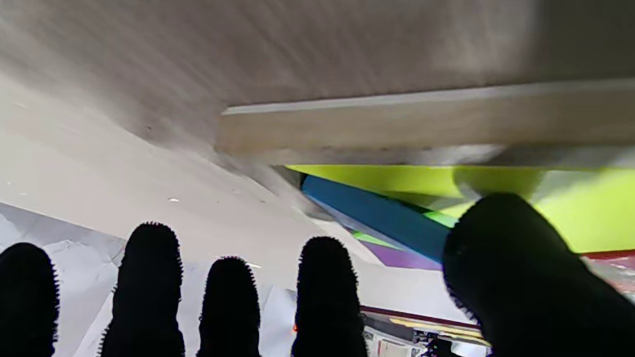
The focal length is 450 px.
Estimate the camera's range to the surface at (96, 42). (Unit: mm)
~86 mm
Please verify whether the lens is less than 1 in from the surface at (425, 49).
no
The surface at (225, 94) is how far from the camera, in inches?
~4.1 in
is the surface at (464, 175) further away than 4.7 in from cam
no
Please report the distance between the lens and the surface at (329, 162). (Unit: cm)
~9.9 cm
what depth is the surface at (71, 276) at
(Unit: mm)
~481 mm
